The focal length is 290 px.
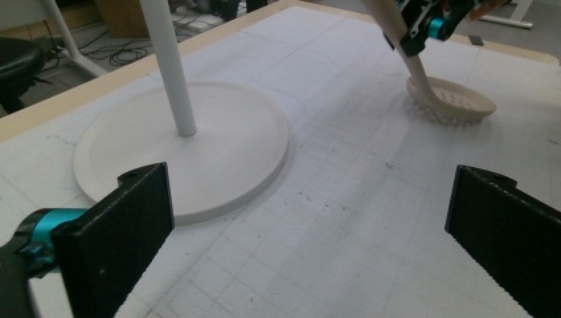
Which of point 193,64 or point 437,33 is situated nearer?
point 437,33

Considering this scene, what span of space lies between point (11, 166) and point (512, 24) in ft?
10.957

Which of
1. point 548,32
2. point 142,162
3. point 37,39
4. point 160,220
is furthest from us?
point 548,32

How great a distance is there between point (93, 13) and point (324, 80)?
2.542 metres

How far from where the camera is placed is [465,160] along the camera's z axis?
29.2 centimetres

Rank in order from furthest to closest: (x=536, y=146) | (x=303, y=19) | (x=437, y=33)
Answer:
(x=303, y=19) > (x=536, y=146) > (x=437, y=33)

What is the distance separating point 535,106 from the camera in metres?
0.369

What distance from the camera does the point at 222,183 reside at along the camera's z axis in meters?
0.249

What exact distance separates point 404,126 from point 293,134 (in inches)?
5.13

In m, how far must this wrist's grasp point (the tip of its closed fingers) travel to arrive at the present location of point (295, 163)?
0.170

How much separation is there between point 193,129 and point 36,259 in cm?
23.4

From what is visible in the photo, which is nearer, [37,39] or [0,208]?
[0,208]

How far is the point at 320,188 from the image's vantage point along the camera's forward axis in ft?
0.855

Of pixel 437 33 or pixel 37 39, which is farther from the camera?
pixel 37 39

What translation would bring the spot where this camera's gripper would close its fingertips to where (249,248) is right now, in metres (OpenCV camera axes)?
(-0.033, 0.060, 0.103)

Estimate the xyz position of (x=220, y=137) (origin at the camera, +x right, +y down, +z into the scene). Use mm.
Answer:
(-62, -22, 293)

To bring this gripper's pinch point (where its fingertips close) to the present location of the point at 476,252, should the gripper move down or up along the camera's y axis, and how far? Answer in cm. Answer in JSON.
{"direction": "down", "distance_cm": 2.1}

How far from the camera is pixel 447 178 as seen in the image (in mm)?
273

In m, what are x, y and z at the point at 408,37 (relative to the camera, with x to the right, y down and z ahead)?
(0.101, -0.096, 0.225)

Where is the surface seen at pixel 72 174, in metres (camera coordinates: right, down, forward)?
(-0.195, 0.014, 0.267)

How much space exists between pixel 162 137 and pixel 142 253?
235mm

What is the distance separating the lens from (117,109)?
32.4 cm

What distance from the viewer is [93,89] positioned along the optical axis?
0.388m

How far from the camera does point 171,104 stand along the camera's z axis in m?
0.267

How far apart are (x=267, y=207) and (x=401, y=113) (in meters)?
0.213

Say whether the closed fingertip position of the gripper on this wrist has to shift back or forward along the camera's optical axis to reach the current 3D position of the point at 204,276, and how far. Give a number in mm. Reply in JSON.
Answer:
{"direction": "forward", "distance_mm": 87}

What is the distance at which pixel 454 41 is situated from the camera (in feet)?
1.793
